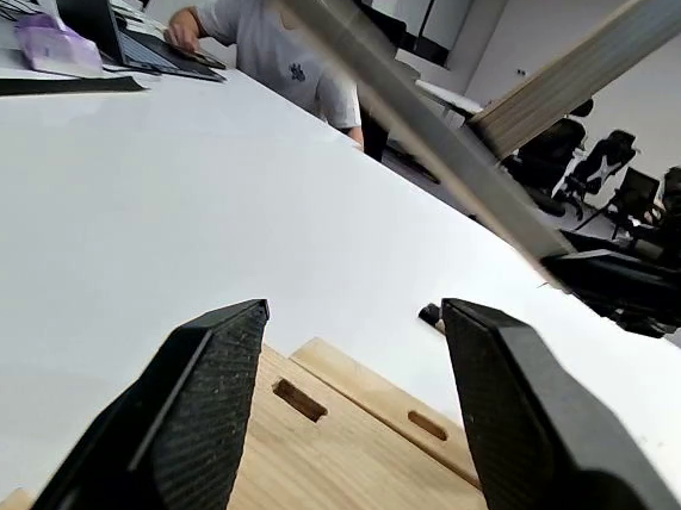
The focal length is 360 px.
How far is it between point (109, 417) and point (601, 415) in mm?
75

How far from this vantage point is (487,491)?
2.66 inches

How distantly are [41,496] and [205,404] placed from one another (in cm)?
2.5

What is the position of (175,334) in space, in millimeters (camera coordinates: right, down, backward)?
(-32, 16, -70)

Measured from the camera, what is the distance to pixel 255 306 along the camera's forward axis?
9.2cm

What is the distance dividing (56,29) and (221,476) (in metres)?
0.776

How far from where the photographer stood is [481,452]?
0.233ft

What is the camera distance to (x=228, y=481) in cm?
7.2

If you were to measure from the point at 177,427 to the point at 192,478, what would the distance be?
0.44 inches

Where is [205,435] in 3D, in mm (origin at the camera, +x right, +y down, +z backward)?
(-24, 33, -63)

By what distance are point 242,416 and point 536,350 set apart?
64mm

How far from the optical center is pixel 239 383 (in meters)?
0.080

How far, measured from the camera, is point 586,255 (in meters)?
0.188

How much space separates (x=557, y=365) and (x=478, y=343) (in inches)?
0.59

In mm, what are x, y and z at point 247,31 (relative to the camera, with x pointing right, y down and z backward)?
(-282, -675, -1164)

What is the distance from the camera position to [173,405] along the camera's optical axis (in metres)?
0.056

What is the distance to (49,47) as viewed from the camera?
0.588m

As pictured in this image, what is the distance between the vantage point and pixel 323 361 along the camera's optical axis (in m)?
0.271
